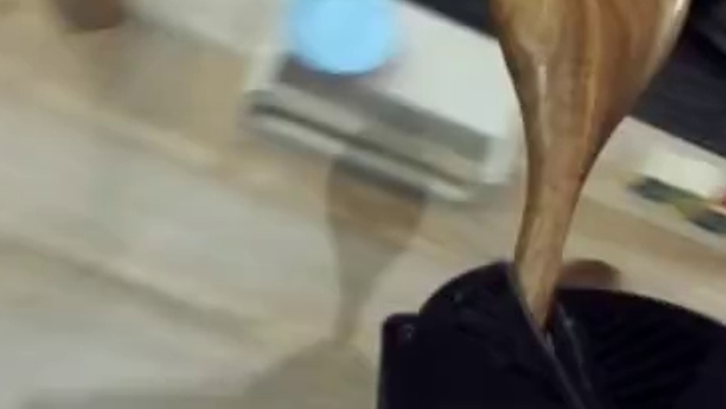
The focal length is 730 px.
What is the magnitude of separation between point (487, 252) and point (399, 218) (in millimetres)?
72

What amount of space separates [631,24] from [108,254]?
0.370 metres

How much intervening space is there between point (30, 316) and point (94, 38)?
199mm

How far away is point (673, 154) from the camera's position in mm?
587

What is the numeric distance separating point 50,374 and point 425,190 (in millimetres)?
283

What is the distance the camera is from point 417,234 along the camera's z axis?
53.3 centimetres

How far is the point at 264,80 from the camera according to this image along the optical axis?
48.4 centimetres

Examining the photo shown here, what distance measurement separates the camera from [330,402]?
47.3 centimetres

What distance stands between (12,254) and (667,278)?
0.480 meters

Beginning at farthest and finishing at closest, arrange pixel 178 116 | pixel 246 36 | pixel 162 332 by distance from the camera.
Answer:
pixel 246 36 > pixel 178 116 > pixel 162 332

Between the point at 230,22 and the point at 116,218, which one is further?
the point at 230,22

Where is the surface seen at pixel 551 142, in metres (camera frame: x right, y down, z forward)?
(0.049, -0.016, 0.191)

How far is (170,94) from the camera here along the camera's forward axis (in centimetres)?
51.8

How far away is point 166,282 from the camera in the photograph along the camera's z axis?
47.1cm

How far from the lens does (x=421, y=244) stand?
1.740 feet

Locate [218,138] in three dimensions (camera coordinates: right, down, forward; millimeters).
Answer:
(-102, -46, 516)

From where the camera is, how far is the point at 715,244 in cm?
60.3

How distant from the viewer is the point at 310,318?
1.604 ft

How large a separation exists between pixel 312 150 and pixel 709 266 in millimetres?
340

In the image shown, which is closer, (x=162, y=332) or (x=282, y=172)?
(x=162, y=332)

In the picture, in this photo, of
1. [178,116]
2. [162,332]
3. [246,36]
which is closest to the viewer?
[162,332]

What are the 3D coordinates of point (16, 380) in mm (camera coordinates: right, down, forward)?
(-205, 104, 428)

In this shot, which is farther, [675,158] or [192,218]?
[675,158]
